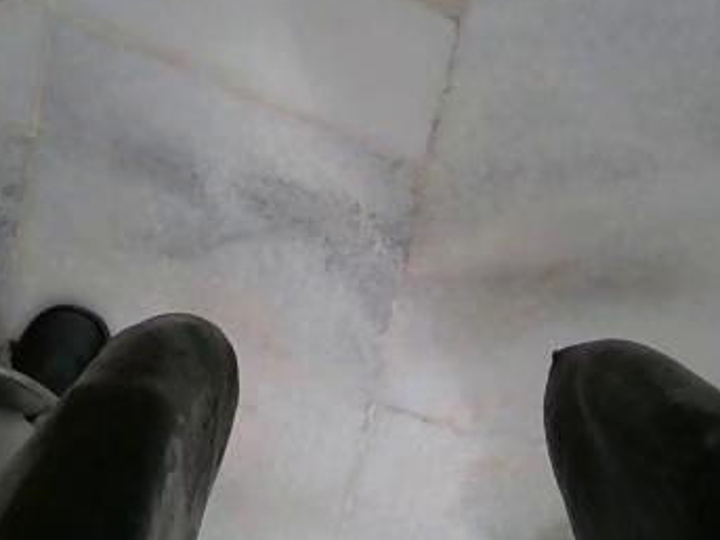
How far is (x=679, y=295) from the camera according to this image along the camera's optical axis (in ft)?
2.321

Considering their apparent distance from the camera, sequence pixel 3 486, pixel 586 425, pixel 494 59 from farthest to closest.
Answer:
pixel 494 59
pixel 586 425
pixel 3 486

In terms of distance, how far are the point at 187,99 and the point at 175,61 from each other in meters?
0.028

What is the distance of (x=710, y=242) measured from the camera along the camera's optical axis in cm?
71.1

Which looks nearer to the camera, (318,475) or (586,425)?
(586,425)

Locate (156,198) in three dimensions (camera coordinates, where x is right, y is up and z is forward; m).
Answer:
(-0.149, 0.052, 0.619)

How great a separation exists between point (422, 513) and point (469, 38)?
0.372 metres

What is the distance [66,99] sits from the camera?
23.79 inches

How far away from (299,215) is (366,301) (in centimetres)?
8.3

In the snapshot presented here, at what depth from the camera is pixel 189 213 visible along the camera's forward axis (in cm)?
62.4

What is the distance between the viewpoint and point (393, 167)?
654mm

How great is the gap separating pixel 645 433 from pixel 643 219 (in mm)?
655

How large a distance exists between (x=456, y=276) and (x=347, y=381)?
11.8 centimetres

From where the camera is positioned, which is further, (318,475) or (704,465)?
(318,475)

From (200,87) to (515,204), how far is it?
0.257 metres

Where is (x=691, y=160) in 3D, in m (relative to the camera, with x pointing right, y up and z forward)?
(0.268, 0.088, 0.704)

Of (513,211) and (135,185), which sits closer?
(135,185)

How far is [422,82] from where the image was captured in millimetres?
656

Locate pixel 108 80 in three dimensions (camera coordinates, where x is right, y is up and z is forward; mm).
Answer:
(-181, 135, 610)

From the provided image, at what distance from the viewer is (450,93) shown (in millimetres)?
661

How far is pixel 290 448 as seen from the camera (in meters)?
0.649

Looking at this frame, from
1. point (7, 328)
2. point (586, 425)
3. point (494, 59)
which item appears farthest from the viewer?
point (494, 59)

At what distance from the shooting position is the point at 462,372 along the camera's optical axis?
672 mm
